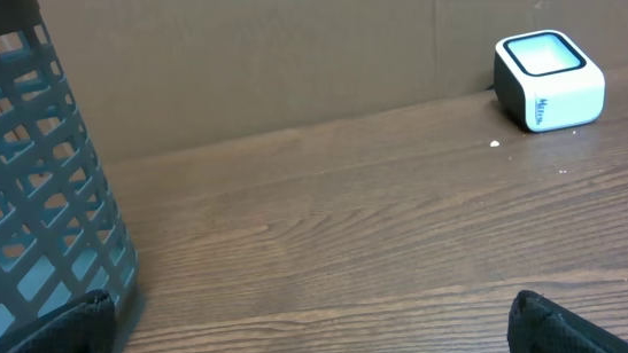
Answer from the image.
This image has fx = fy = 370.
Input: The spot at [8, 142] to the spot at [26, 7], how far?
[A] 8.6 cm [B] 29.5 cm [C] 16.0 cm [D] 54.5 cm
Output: A
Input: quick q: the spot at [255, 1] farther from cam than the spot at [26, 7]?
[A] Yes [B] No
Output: A
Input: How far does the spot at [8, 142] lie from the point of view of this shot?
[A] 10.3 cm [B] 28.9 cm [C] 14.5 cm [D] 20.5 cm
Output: D
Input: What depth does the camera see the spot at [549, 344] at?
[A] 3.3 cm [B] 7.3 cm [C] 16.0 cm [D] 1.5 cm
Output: B
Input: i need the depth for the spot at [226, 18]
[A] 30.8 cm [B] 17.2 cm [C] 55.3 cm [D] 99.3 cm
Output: C
